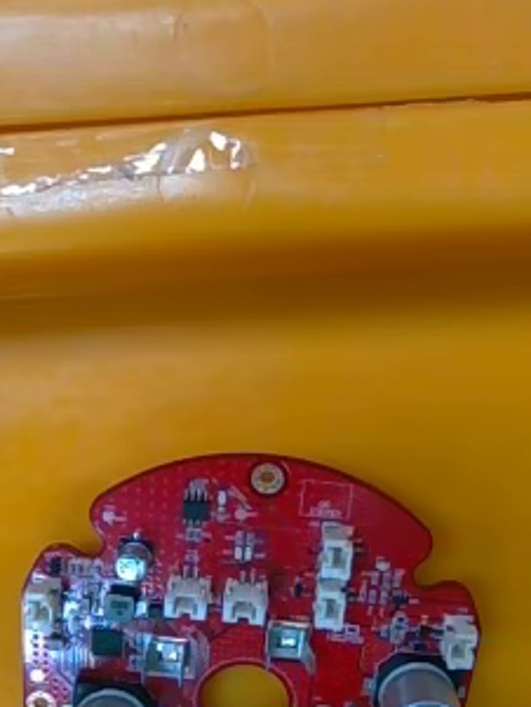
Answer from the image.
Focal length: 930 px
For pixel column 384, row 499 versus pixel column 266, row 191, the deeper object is pixel column 384, row 499.
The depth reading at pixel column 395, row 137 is 12.0 cm.
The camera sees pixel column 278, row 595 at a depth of 18.0 cm.
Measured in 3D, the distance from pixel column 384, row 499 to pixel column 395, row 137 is 8.1 cm.
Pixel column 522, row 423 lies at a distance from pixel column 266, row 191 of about 9.0 cm.
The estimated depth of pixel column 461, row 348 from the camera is 18.5 cm.
